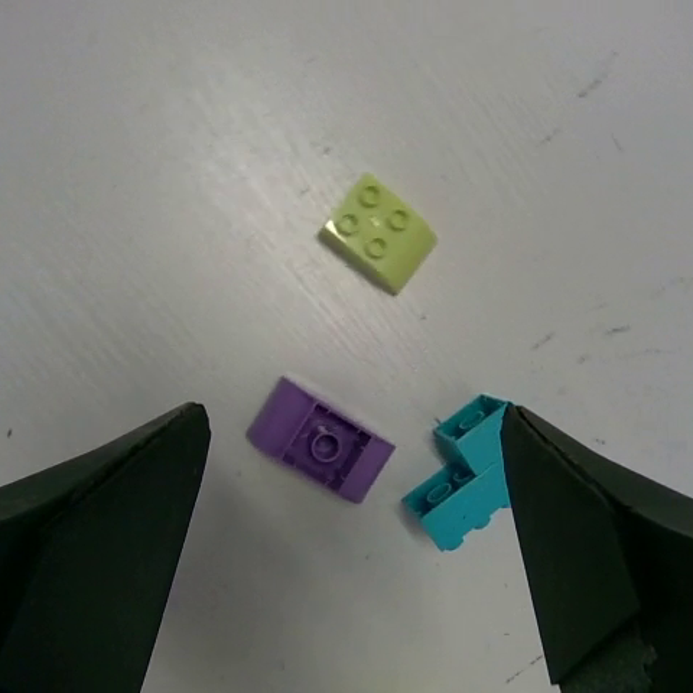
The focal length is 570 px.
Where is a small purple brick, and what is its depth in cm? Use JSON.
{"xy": [298, 429], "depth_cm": 24.6}
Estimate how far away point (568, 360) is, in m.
0.30
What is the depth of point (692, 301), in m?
0.31
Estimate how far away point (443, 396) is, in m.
0.28
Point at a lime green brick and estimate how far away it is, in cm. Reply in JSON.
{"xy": [374, 230], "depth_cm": 25.1}
